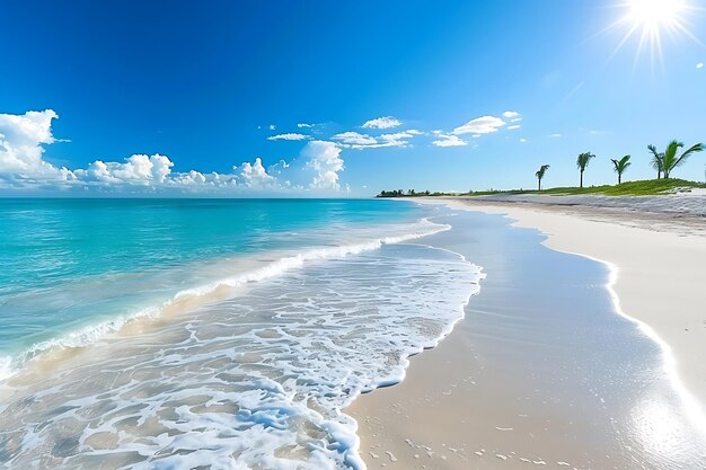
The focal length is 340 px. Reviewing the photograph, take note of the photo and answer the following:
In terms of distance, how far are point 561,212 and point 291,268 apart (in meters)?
32.2

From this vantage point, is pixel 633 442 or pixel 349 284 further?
pixel 349 284

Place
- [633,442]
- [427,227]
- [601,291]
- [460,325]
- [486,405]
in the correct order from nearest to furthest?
[633,442], [486,405], [460,325], [601,291], [427,227]

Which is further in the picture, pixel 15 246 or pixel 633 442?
pixel 15 246

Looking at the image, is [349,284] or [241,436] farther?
[349,284]

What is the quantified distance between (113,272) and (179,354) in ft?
24.9

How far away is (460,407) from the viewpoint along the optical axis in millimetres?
3488

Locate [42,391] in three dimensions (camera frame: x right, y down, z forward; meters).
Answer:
(-3.91, 1.97, 4.26)

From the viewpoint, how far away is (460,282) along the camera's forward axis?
8.76 meters

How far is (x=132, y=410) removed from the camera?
12.4 ft

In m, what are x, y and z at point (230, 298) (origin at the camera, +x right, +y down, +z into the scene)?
(-2.93, 1.51, 8.09)

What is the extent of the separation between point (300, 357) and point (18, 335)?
5.26m

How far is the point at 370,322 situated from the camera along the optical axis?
20.3ft

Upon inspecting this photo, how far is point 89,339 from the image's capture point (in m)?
5.83

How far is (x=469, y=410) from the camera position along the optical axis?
135 inches

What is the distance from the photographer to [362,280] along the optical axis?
377 inches

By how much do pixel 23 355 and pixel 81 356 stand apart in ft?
2.94

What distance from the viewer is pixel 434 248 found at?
15.0m

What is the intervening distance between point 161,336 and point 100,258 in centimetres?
967

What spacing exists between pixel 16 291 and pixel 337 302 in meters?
8.29

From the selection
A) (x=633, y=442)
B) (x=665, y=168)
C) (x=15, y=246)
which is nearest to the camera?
(x=633, y=442)

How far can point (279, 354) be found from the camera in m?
5.06

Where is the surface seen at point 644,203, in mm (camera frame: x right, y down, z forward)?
(26774, -2900, 31062)
